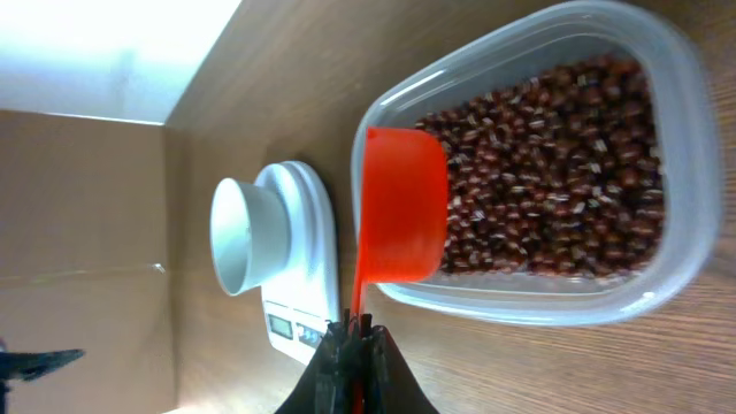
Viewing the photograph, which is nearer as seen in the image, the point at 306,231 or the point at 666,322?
the point at 666,322

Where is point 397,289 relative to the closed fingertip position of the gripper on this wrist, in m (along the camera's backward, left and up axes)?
(-0.111, -0.018, -0.011)

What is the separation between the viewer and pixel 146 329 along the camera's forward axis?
1.03m

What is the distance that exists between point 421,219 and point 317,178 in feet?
0.93

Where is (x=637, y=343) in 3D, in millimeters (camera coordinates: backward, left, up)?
(-179, -132, -66)

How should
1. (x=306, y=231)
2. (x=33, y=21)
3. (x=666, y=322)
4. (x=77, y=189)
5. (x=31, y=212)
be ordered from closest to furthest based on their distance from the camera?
1. (x=666, y=322)
2. (x=306, y=231)
3. (x=33, y=21)
4. (x=31, y=212)
5. (x=77, y=189)

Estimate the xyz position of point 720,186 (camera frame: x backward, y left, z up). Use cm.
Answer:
(-10.7, -10.3, 0.6)

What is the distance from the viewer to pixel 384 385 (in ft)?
0.21

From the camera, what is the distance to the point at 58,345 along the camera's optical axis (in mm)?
915

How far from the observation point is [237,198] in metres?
0.42

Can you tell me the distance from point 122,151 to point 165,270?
1.184ft

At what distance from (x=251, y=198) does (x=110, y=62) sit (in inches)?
24.75

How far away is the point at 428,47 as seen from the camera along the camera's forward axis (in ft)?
0.93

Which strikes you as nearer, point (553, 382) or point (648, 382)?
point (648, 382)

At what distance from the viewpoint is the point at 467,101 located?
0.20m

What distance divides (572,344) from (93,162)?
1185 mm

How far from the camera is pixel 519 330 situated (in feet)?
0.74

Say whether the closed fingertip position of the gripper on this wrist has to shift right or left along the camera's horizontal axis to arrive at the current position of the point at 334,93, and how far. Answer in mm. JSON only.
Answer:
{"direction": "left", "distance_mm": 31}

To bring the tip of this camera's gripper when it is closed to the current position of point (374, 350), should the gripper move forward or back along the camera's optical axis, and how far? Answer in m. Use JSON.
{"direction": "back", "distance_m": 0.018}

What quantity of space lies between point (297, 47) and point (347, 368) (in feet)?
1.45

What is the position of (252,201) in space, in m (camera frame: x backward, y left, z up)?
(-0.353, 0.106, 0.004)

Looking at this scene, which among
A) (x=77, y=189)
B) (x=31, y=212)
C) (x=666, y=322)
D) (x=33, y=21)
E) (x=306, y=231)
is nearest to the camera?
(x=666, y=322)

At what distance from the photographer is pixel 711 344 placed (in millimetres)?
158

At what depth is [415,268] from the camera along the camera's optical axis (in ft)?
0.37

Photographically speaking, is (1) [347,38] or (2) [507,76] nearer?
(2) [507,76]

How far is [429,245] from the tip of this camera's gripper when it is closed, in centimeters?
3.4

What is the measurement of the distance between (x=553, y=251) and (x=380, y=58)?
231 mm
